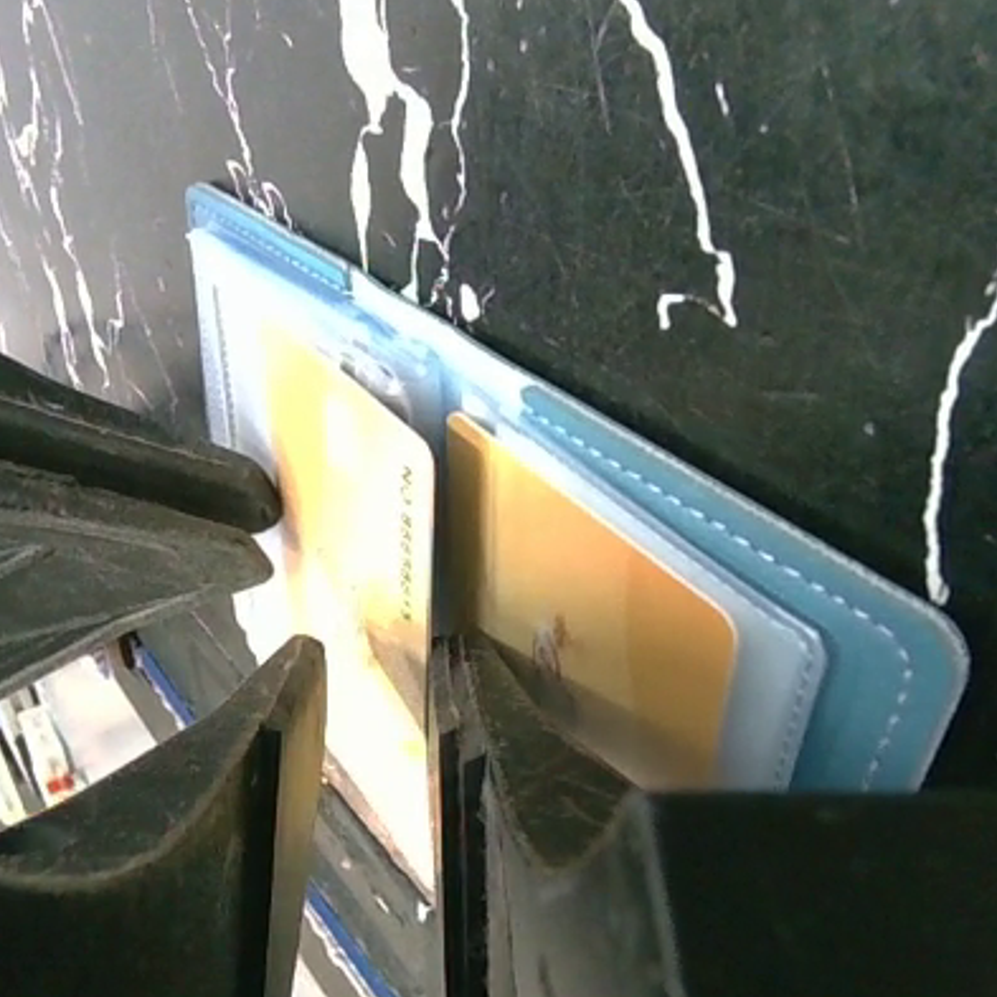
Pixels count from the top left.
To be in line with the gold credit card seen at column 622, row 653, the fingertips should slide 3 cm to the right.
